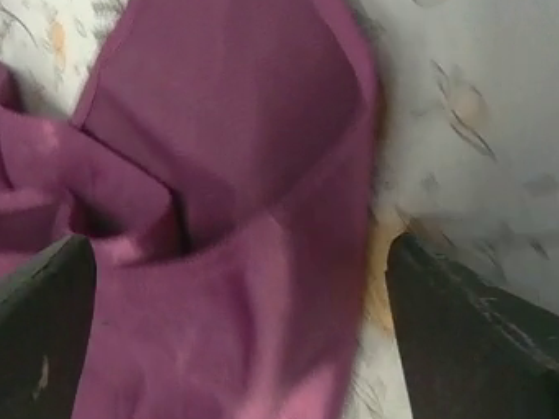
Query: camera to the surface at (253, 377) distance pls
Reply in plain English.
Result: The z-distance from the camera to the surface at (253, 377) is 17.0 centimetres.
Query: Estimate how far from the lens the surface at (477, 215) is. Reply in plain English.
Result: The range from the camera to the surface at (477, 215) is 13.7 centimetres.
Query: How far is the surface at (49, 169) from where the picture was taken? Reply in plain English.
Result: The distance between the lens and the surface at (49, 169) is 28.9 centimetres.
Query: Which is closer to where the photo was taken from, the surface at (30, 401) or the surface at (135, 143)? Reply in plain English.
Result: Of the two, the surface at (30, 401) and the surface at (135, 143), the one nearest the camera is the surface at (30, 401).
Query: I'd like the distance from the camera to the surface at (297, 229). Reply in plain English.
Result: The distance from the camera to the surface at (297, 229) comes out to 15.5 centimetres.
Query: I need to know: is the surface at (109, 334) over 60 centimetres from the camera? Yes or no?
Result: no
